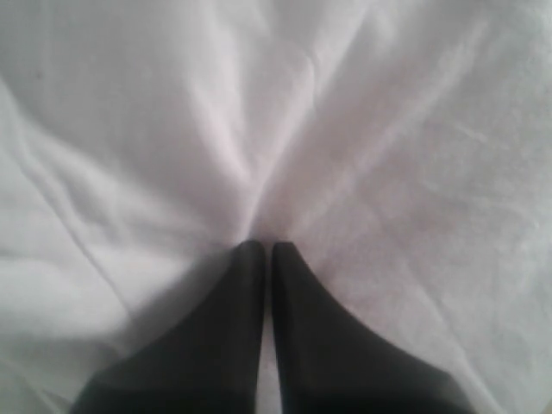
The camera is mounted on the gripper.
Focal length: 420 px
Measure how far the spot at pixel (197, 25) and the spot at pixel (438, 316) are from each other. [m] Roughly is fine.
~0.12 meters

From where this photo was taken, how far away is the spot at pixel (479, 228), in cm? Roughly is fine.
~14 centimeters

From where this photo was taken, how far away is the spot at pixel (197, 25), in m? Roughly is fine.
~0.12 meters

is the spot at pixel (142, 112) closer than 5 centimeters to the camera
no

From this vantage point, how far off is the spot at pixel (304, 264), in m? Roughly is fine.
~0.10 meters

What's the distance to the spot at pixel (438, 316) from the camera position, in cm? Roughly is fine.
~14 centimeters

